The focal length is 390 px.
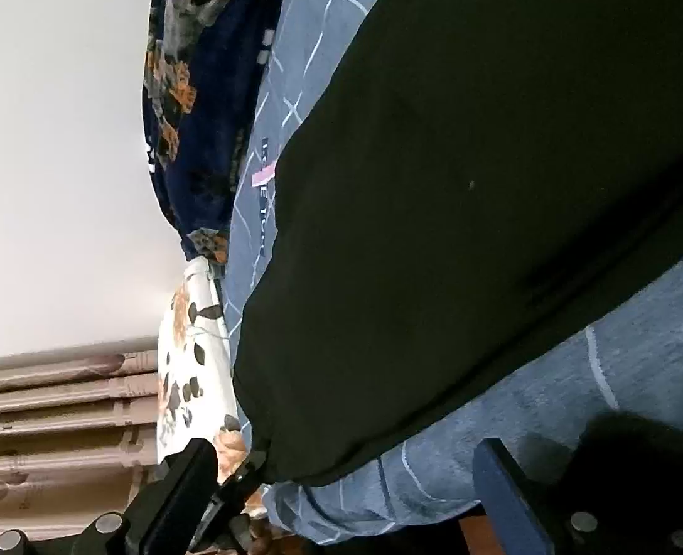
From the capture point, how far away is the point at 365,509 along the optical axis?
225 mm

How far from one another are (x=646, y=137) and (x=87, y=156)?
826mm

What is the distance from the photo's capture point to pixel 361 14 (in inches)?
8.38

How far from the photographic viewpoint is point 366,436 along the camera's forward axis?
0.698ft

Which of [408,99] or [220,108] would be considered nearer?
[408,99]

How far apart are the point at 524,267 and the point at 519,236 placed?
0.010 metres

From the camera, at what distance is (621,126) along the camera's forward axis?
0.077m

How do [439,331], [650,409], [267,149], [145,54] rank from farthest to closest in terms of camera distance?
[145,54] > [267,149] > [439,331] > [650,409]

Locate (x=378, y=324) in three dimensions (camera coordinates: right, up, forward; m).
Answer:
(0.019, -0.024, 0.196)

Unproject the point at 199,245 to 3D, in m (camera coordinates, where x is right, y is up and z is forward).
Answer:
(-0.260, 0.064, 0.682)

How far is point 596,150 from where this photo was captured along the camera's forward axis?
85 mm

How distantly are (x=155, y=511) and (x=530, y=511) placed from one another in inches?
3.48

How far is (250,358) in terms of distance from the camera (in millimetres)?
384

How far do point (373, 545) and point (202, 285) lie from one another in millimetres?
675

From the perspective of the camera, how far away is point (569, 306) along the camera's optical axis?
10.2 cm

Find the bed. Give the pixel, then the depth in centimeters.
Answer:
(194, 70), 41.5 centimeters

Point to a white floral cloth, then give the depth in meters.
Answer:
(194, 365), 0.789 meters

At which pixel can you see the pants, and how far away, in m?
[502,195], 0.119 m

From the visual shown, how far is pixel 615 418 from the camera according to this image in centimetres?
8.3

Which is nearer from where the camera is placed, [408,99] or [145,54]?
[408,99]
